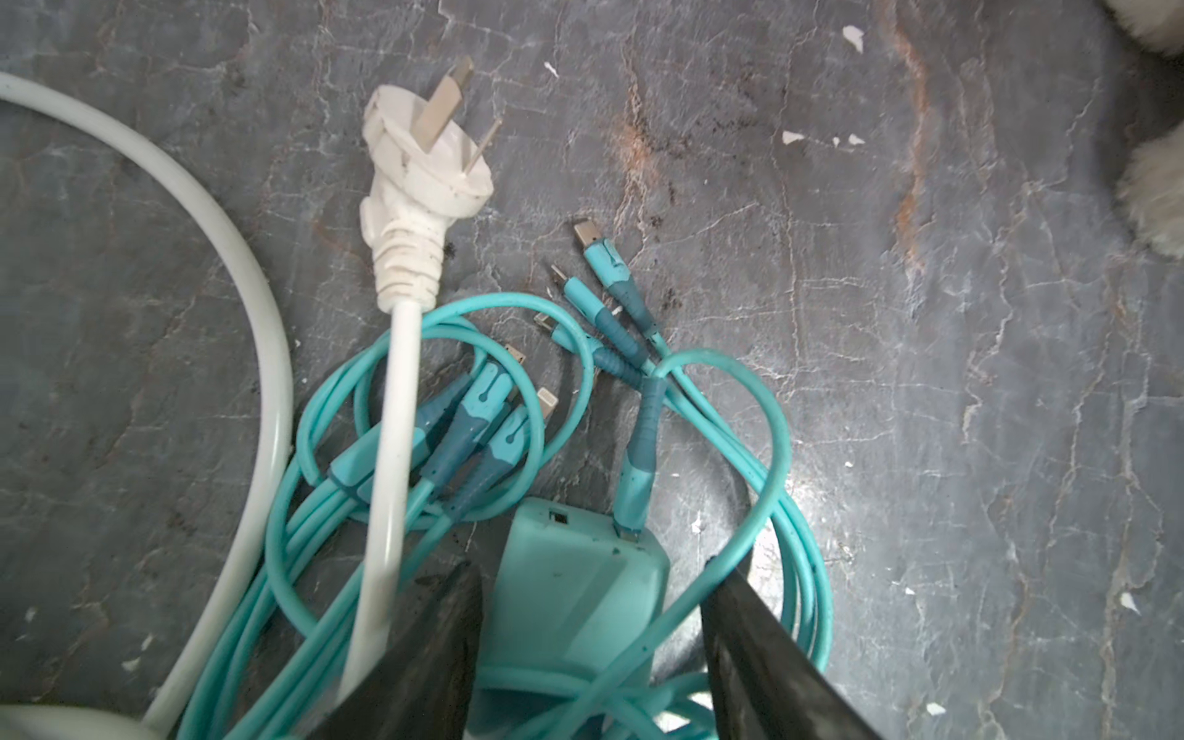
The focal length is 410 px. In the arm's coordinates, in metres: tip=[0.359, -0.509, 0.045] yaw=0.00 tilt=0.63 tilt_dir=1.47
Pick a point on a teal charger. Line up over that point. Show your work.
Teal charger: at (576, 602)
Going straight down, the gripper lands at: (588, 589)
Gap right in the picture: about -0.003 m
Gap up in the picture: about -0.002 m
Picture right, in the arm's axes = (cos(yaw), sin(yaw)) = (cos(0.00), sin(0.00)) = (1.000, 0.000)
Picture up, in the arm's axes = (-sin(yaw), cos(yaw)) = (0.000, 1.000)
Move = gap right * picture right + gap up * picture up = -0.003 * (1.000, 0.000) + (-0.002) * (0.000, 1.000) = (-0.003, -0.002) m
Target = tip + move = (0.359, -0.509) + (-0.003, -0.002) = (0.356, -0.511) m
Distance to move = sqrt((-0.003)^2 + (-0.002)^2) = 0.004 m
Lined up already (within 0.02 m)? 0.004 < 0.02, so yes
